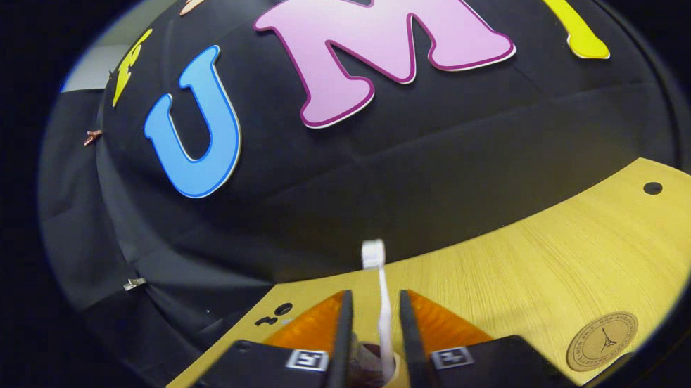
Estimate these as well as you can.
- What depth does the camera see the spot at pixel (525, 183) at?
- ~31 cm
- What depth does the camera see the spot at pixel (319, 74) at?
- ~30 cm
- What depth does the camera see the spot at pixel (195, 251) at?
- ~57 cm
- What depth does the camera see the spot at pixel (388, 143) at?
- ~33 cm
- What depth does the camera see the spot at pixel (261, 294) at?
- ~60 cm
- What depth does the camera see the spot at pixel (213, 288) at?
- ~57 cm
